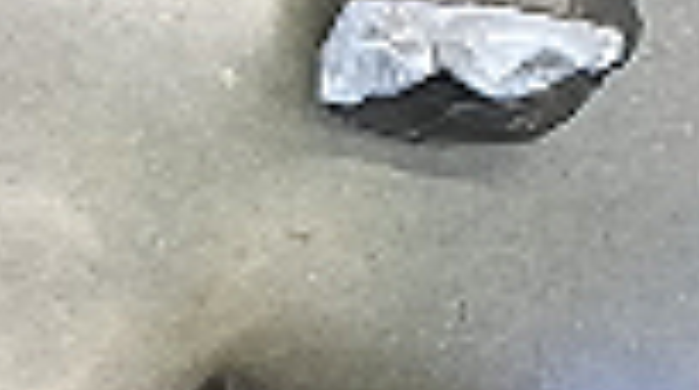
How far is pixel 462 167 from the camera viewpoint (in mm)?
717

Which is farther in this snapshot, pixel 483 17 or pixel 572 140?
pixel 572 140

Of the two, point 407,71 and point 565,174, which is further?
point 565,174

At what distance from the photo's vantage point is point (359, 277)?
0.674 m

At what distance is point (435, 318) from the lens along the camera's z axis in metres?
0.700

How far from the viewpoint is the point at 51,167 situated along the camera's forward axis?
1.939 ft

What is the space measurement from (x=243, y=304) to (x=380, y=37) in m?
0.298

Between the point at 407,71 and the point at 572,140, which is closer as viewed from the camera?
the point at 407,71

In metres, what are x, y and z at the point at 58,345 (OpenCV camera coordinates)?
(-0.273, 0.142, 0.590)

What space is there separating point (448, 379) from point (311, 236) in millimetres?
233

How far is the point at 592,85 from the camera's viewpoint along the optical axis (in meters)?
0.620

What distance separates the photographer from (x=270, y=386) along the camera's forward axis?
642 mm

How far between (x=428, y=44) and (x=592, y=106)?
0.322 m

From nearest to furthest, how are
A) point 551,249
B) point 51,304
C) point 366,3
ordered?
point 366,3, point 51,304, point 551,249

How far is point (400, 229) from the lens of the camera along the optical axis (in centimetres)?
69.1

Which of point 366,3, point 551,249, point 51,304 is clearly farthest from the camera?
point 551,249

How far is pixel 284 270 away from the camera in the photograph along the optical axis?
650mm

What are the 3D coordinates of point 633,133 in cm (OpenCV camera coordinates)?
(37.4, -8.1, 80.7)

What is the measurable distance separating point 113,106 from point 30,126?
74 millimetres

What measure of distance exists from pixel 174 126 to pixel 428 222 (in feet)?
0.953

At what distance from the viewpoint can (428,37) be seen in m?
0.554

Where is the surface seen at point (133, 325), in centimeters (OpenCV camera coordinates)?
(-20.9, 12.7, 60.8)

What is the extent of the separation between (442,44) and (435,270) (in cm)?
26.5
